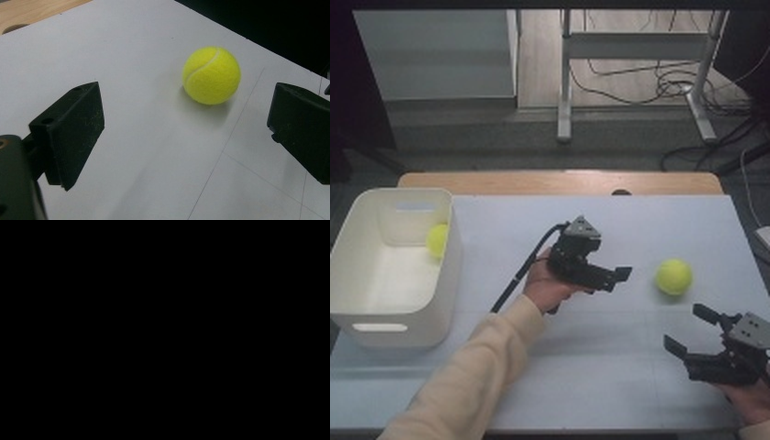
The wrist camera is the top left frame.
Could you estimate how far the ball at (213, 75) is from the camera in mm? Digits only.
Answer: 203
Not the length, the width: how wide is the ball at (213, 75) in mm? Digits only.
Answer: 63
